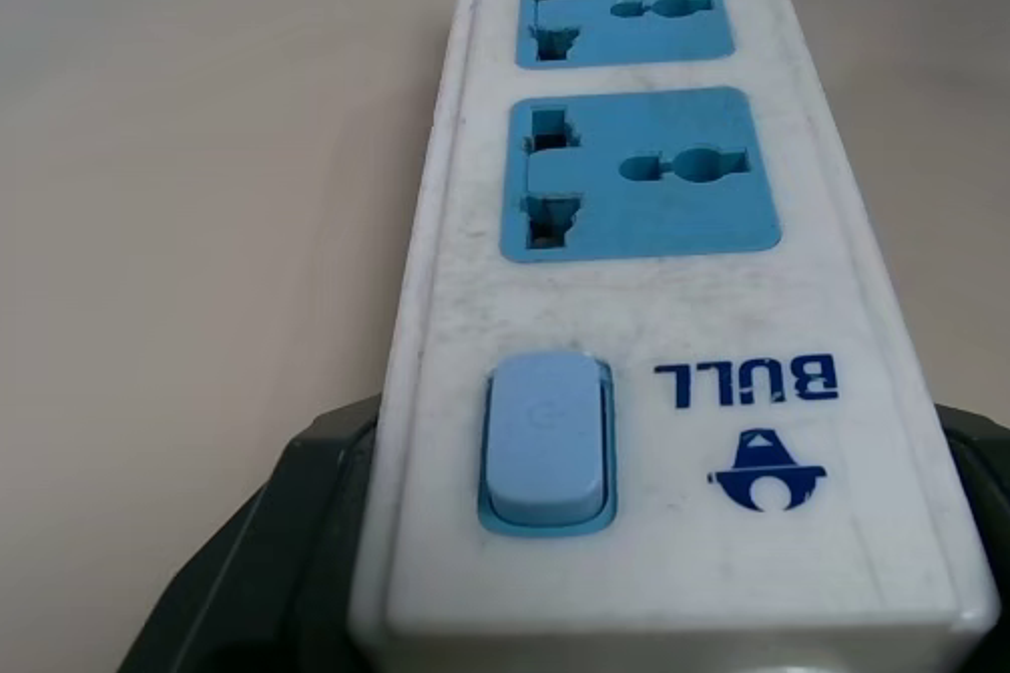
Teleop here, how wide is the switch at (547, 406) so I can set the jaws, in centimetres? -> 1.1 cm
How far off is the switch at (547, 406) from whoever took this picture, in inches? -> 2.9 in
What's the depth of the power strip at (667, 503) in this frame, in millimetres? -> 71 mm
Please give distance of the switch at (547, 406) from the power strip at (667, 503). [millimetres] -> 14 mm
